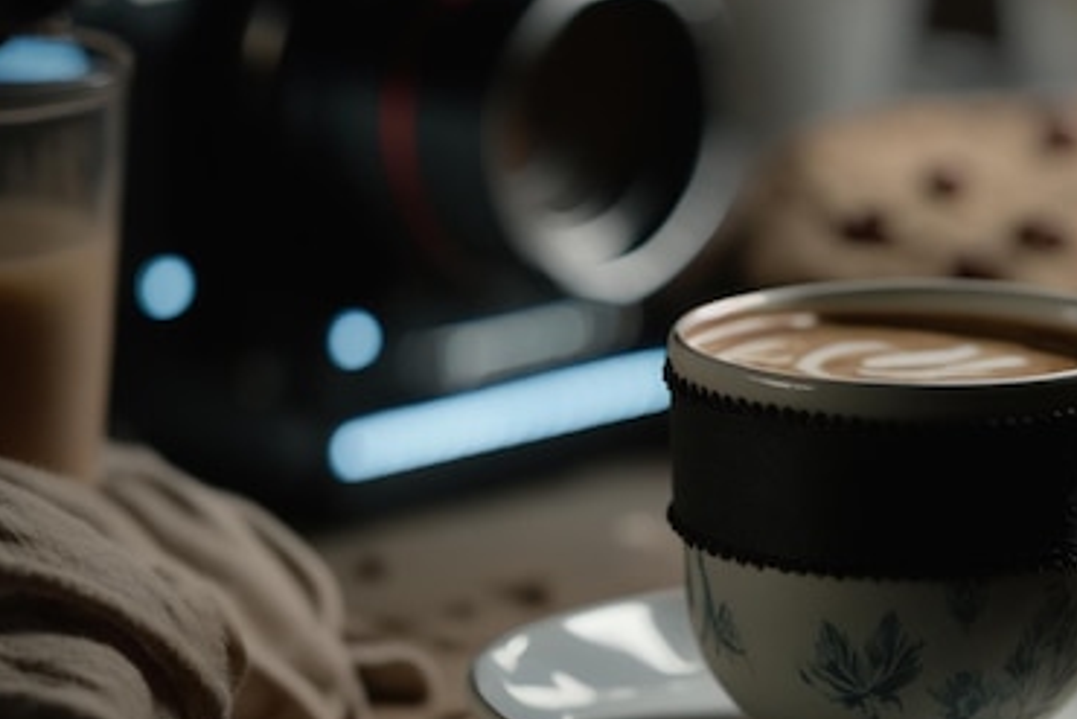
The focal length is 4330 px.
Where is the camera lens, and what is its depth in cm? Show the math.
Pixel: (513, 112)
Edges: (280, 82), (729, 147)
Apparent size = √((729 - 280)² + (147 - 82)²) = 454 px
Physical size ≈ 9.7 cm
Depth = focal length · physical size / apparent size = 4330 · 9.7 / 454 = 92.5 cm
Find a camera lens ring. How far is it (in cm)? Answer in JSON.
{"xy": [615, 222], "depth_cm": 98.9}
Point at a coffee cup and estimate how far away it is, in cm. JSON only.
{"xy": [930, 513], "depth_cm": 72.8}
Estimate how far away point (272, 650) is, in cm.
80.9
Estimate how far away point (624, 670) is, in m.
0.790
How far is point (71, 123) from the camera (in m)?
0.830
